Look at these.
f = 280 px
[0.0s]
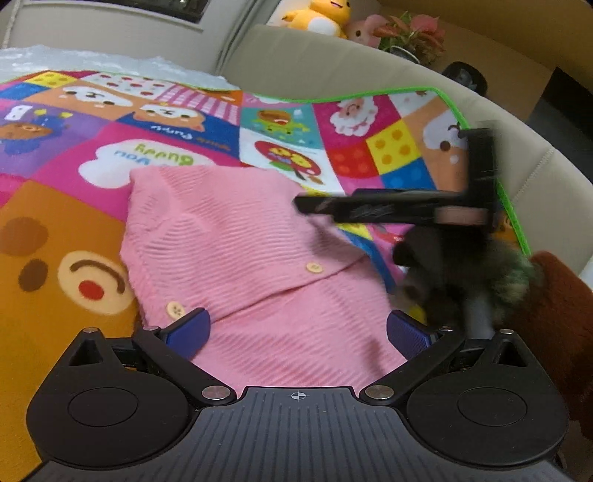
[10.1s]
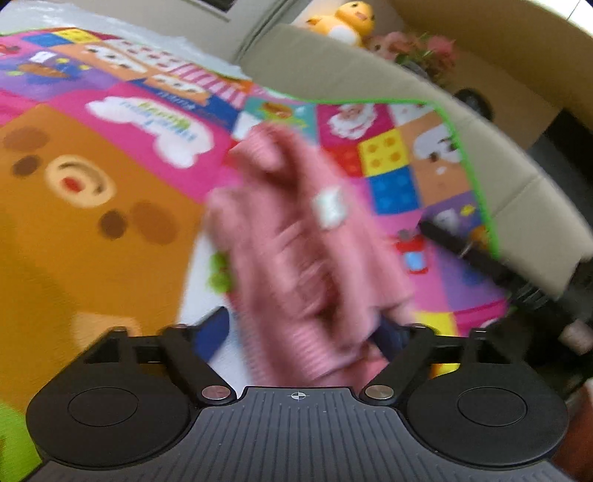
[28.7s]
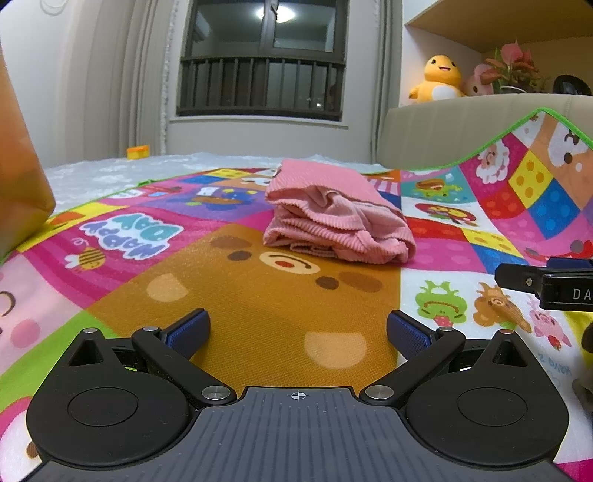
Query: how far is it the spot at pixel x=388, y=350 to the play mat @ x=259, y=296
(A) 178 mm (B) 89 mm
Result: B
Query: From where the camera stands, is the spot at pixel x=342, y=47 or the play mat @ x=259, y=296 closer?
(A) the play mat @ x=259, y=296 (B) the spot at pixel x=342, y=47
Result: A
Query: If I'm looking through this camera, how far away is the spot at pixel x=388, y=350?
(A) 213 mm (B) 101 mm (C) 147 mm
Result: C
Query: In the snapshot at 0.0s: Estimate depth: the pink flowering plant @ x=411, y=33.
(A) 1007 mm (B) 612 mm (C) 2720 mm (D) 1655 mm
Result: B
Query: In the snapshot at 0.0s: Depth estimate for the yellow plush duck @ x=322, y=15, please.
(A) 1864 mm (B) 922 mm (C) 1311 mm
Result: B
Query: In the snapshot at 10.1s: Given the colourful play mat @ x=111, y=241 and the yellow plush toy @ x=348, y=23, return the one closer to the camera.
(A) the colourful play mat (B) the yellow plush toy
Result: A
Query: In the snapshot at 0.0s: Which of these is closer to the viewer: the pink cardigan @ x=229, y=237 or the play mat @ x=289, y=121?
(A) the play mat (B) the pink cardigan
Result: B
